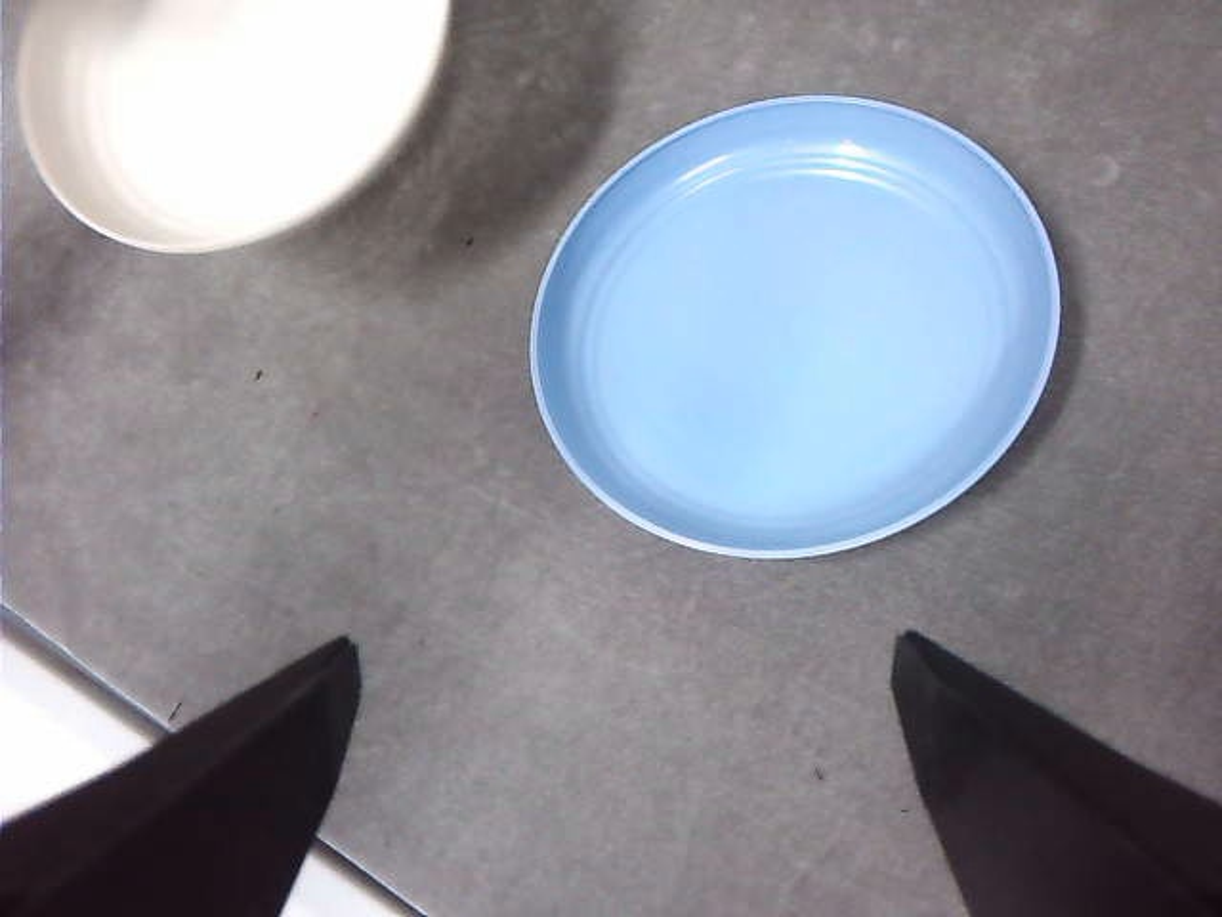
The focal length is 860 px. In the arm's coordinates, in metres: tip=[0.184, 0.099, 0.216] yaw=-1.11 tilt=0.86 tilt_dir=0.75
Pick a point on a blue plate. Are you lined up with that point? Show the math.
Blue plate: at (799, 310)
Where the gripper would land, going straight down: (805, 784)
Offset right in the picture: about 0.015 m
Offset up in the picture: about 0.180 m
Picture right, in the arm's axes = (cos(yaw), sin(yaw)) = (cos(-1.11), sin(-1.11)) = (0.445, -0.896)
Picture up, in the arm's axes = (-sin(yaw), cos(yaw)) = (0.896, 0.445)
Move = offset right * picture right + offset up * picture up = 0.015 * (0.445, -0.896) + 0.180 * (0.896, 0.445) = (0.168, 0.067) m
New position = tip + move = (0.184, 0.099) + (0.168, 0.067) = (0.352, 0.166) m
Distance to move = sqrt(0.168^2 + 0.067^2) = 0.181 m
Lined up (within 0.02 m)? 0.181 >= 0.02, so no
